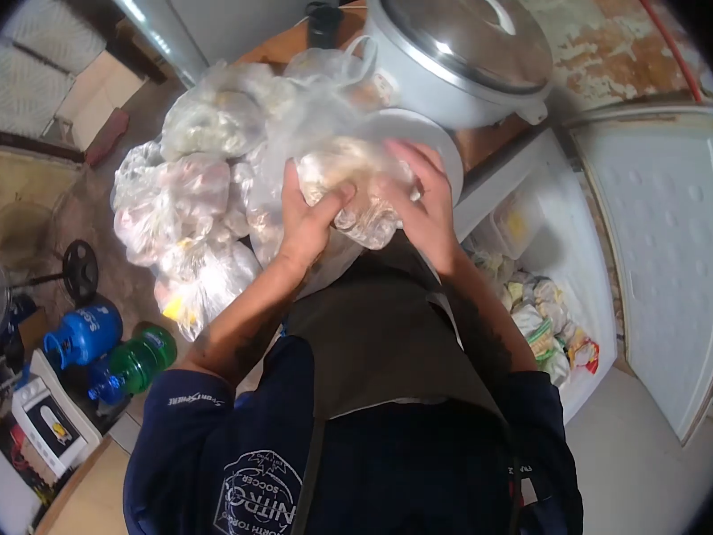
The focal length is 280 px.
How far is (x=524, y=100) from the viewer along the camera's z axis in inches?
16.17

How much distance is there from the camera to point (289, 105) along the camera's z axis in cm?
47.4

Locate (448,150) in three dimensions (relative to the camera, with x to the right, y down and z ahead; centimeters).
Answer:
(20.4, -25.9, 54.8)

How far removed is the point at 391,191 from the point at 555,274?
3.751 feet

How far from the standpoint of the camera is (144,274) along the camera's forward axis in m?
1.279

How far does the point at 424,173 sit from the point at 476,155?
47.1 centimetres

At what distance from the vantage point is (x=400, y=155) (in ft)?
1.048

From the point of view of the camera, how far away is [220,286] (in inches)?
19.58

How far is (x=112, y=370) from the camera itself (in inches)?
36.47

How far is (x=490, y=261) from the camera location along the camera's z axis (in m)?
1.082

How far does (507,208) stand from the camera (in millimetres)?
782

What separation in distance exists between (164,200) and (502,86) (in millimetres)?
636

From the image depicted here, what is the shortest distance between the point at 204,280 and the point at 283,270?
0.884 ft

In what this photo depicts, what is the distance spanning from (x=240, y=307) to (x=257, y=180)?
29.7 cm

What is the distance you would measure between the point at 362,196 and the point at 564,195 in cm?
83.5

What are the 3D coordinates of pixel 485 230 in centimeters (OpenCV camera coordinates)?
(41.3, -12.1, 81.2)

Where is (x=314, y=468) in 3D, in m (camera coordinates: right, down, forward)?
(-0.027, 0.138, 0.151)

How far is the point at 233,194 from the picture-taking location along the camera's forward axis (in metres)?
0.519
